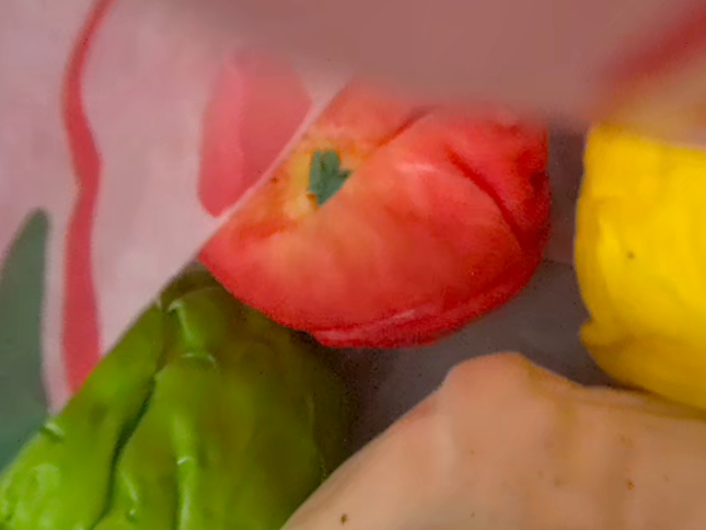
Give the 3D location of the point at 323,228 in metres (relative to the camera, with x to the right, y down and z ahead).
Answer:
(-0.004, -0.006, 0.131)

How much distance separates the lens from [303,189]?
0.429ft

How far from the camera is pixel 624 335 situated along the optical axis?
0.114 metres

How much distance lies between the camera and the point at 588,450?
0.108m

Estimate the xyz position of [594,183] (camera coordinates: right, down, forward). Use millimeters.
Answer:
(40, -12, 115)

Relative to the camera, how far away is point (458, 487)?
107mm

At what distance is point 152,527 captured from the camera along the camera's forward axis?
0.439ft

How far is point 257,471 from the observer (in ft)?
0.467

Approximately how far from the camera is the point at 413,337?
0.464 ft

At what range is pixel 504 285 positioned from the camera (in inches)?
5.17

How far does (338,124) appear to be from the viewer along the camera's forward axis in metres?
0.128

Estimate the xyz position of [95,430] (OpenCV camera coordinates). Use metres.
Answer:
(-0.044, 0.027, 0.137)

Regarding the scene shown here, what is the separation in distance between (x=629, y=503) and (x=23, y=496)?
10.2cm
